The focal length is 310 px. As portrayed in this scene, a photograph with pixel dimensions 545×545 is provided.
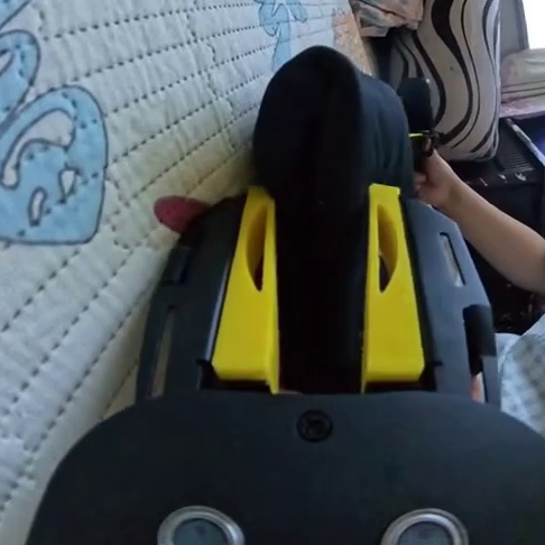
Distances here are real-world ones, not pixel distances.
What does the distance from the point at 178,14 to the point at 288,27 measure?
124mm

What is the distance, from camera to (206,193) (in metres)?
0.124

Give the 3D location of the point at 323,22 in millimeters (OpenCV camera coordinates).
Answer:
(46, -250, 248)

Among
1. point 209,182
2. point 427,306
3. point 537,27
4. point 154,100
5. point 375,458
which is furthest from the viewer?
point 537,27

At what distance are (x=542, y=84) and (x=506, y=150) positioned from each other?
407 mm

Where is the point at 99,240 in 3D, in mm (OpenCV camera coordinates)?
(-50, -6, 85)

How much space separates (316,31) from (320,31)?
0.013 metres

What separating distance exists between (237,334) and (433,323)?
0.155 feet

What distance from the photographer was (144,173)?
0.097 metres

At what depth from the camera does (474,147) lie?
1.801ft

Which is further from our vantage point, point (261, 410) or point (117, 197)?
point (117, 197)

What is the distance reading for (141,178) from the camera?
0.097 meters

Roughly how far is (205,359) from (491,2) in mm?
828

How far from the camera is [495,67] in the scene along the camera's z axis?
1.565 feet

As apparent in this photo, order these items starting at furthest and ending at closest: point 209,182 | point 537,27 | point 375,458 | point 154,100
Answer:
point 537,27 → point 209,182 → point 154,100 → point 375,458

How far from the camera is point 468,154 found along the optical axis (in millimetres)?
566

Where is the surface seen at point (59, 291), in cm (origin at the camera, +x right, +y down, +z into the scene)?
(-5.6, 0.8, 7.5)

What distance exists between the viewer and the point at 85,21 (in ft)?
0.218

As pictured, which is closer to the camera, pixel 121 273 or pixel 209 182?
pixel 121 273

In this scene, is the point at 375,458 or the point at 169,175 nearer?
the point at 375,458

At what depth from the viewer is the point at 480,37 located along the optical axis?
0.419m

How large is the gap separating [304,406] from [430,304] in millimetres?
41

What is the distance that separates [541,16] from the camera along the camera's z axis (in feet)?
2.221
